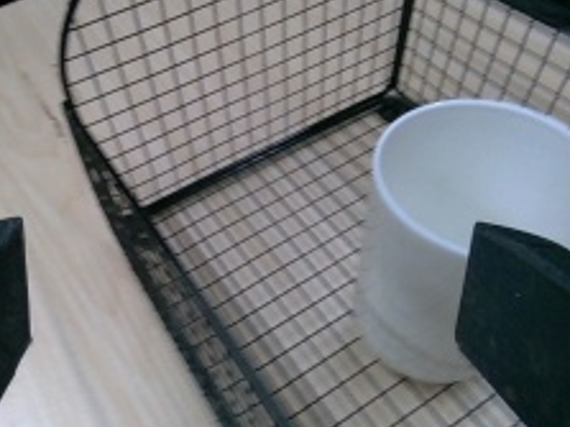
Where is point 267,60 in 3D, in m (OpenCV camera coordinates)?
(-0.014, -0.114, 0.417)

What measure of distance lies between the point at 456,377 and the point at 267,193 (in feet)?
0.466

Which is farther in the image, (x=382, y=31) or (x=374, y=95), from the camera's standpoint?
(x=382, y=31)

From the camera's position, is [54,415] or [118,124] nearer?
[54,415]

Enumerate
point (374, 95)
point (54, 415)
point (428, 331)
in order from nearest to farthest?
point (428, 331), point (54, 415), point (374, 95)

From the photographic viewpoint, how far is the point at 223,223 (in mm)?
321

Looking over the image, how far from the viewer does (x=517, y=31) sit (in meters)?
0.433

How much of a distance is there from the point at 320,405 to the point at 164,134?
0.201 meters

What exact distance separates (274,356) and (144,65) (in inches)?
10.04

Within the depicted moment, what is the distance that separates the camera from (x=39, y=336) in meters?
0.273

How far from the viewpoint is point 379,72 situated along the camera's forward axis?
1.329 feet

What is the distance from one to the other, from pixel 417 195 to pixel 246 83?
0.194 metres

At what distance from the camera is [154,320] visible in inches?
11.12

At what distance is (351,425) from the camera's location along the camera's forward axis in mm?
254

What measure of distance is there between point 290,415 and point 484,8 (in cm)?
34.0

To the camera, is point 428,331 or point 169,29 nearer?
point 428,331

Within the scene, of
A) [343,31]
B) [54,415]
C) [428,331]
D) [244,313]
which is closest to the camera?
[428,331]

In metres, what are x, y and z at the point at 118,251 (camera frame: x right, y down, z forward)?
(-0.095, 0.022, 0.309)

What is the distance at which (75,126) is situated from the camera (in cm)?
23.3

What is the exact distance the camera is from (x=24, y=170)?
1.133 feet

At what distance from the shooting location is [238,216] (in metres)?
0.324

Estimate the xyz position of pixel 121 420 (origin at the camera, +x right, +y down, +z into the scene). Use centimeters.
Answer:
(-7.6, 9.6, 25.0)
